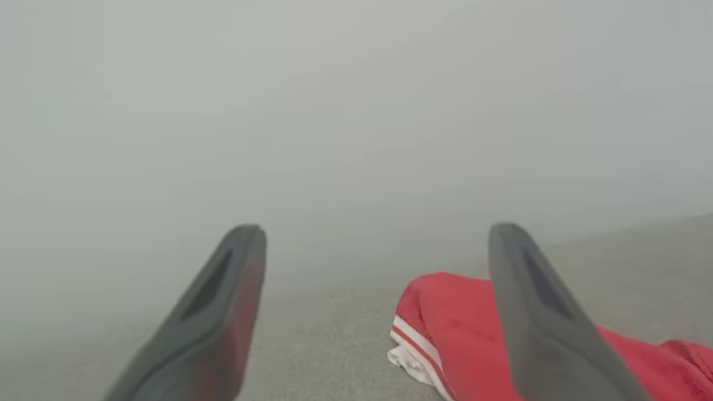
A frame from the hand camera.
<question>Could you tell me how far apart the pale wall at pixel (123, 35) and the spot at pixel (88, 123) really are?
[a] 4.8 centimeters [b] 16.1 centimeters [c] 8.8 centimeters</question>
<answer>[c] 8.8 centimeters</answer>
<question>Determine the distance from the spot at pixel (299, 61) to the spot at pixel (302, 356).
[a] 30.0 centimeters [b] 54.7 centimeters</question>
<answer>[a] 30.0 centimeters</answer>
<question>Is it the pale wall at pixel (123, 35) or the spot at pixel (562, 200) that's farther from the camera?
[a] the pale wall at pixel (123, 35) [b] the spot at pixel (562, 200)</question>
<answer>[b] the spot at pixel (562, 200)</answer>
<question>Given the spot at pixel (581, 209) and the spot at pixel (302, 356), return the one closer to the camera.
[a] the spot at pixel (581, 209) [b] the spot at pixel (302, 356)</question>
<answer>[b] the spot at pixel (302, 356)</answer>
